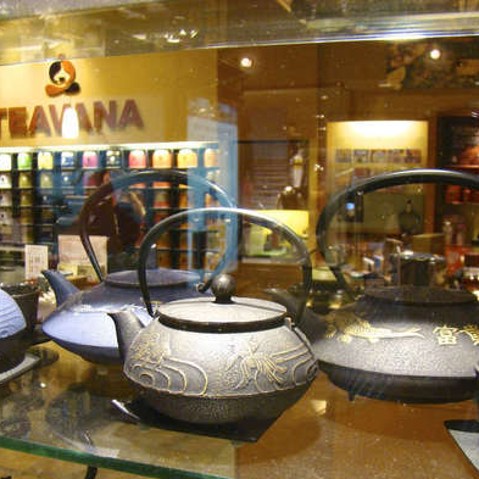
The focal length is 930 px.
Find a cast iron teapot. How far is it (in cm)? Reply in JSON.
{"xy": [416, 316], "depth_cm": 81.6}
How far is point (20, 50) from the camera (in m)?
1.122
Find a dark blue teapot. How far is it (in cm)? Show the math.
Position in the image: (121, 285)
Endpoints: (70, 349), (189, 173)
Size in the image = sqrt((189 - 70)^2 + (349 - 173)^2) = 212 px
Actual size: about 21.1 cm
Depth = focal length * actual size / size in the image = 930 * 21.1 / 212 = 92.6 cm
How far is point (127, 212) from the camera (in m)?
1.152
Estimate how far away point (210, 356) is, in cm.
73.0
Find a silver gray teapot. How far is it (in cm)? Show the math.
Position in the image: (217, 344)
Endpoints: (115, 324), (315, 366)
Size in the image = sqrt((315 - 115)^2 + (366 - 324)^2) = 204 px
Actual size: about 16.4 cm
Depth = focal length * actual size / size in the image = 930 * 16.4 / 204 = 74.8 cm
